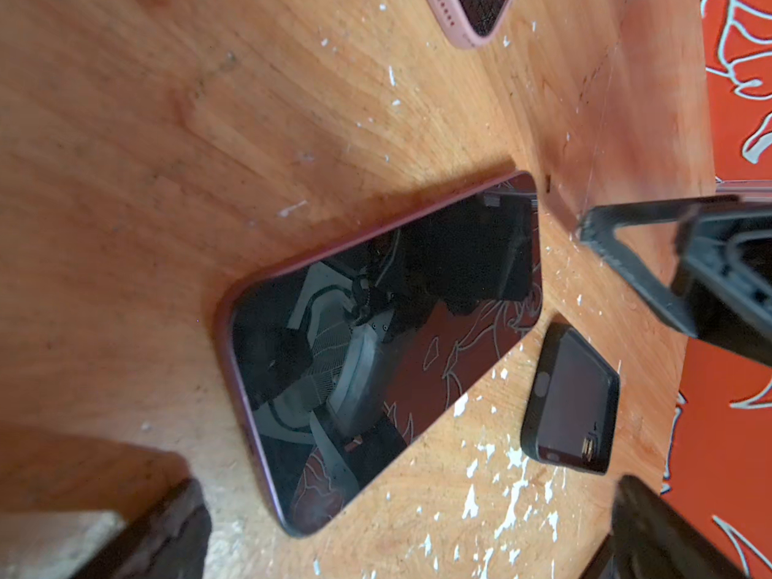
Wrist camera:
1. What lateral offset do the fingertips have to make up to be aligned with the dark phone case @ (x=570, y=414)?
With respect to the gripper tips, the lateral displacement of the dark phone case @ (x=570, y=414) is 11 cm right.
2. How far does the hand have to reach forward to get level with the dark phone case @ (x=570, y=414)?
Along the tool axis, the dark phone case @ (x=570, y=414) sits beyond the tool tip by 14 cm.
